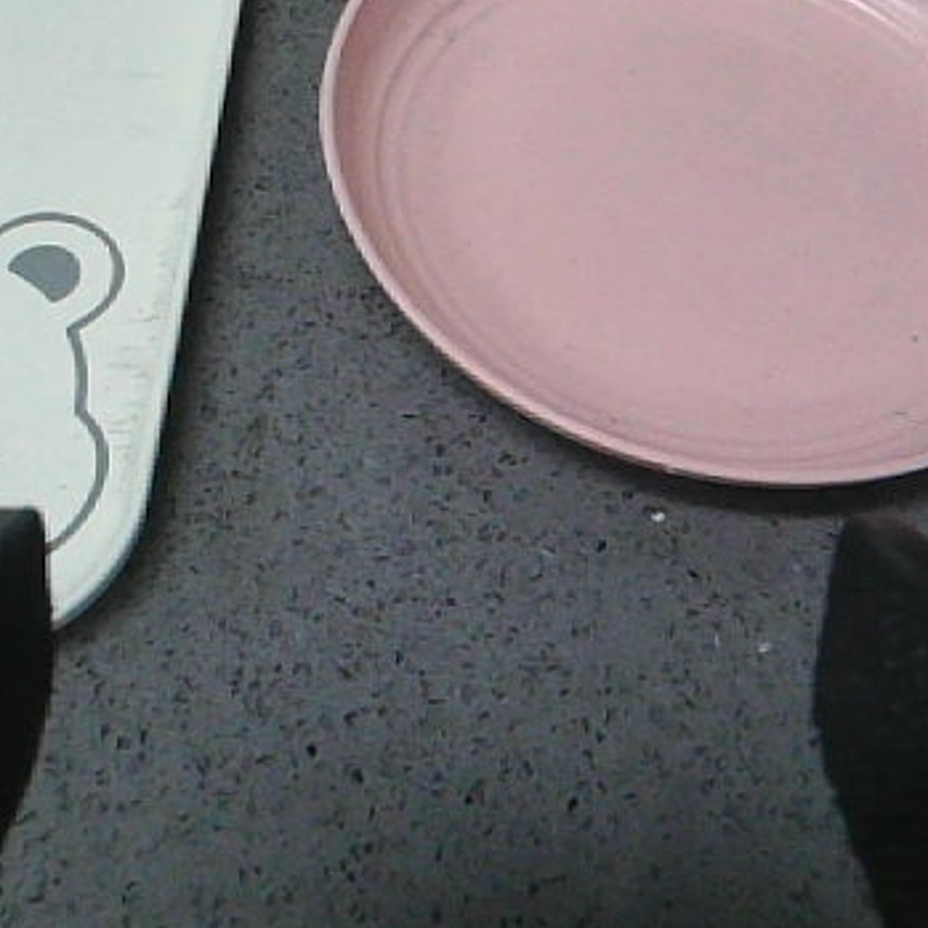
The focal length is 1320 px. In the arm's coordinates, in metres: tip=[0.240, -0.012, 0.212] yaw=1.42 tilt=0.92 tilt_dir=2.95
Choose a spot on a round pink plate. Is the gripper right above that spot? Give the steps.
Round pink plate: at (716, 163)
Where the gripper would land: (394, 863)
Gap right in the image: about 0.080 m
Gap up in the image: about 0.172 m
Image right, in the arm's axes = (cos(yaw), sin(yaw)) = (cos(1.42), sin(1.42)) = (0.150, 0.989)
Image up, in the arm's axes = (-sin(yaw), cos(yaw)) = (-0.989, 0.150)
Move = gap right * image right + gap up * image up = 0.080 * (0.150, 0.989) + 0.172 * (-0.989, 0.150) = (-0.158, 0.105) m
Target = tip + move = (0.240, -0.012) + (-0.158, 0.105) = (0.082, 0.093) m
Length of the move = sqrt((-0.158)^2 + 0.105^2) = 0.190 m
Lined up (within 0.02 m)? 0.190 >= 0.02, so no
